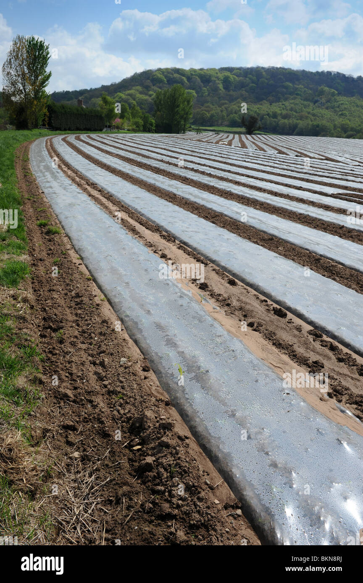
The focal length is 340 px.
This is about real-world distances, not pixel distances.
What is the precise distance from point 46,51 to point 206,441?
4270 cm

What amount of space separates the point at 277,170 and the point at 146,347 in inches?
535

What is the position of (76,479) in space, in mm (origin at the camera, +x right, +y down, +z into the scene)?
(-686, 1233, 2209)

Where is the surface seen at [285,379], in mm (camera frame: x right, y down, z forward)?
(931, 791, 3033)

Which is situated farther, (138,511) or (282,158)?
(282,158)

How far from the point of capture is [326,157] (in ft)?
73.0

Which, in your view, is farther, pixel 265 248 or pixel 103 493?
pixel 265 248

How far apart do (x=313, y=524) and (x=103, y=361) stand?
6.91 ft

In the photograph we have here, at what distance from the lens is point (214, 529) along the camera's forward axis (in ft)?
6.46

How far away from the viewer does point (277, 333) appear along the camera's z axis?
3.72m

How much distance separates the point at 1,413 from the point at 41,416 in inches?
11.4

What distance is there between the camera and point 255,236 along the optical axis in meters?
6.53

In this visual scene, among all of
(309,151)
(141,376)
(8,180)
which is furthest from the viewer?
(309,151)

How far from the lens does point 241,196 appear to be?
382 inches

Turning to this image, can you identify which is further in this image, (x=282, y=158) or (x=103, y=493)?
(x=282, y=158)

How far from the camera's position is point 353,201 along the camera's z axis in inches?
379

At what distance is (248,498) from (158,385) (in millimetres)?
1200

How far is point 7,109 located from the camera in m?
35.3

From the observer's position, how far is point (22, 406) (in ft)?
8.70

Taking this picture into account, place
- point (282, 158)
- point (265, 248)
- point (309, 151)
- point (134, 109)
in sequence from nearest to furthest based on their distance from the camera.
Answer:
point (265, 248)
point (282, 158)
point (309, 151)
point (134, 109)

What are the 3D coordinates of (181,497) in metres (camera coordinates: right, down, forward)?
(0.00, 1.30, 2.12)

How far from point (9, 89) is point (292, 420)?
141 ft

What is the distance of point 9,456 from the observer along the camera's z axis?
2.17m
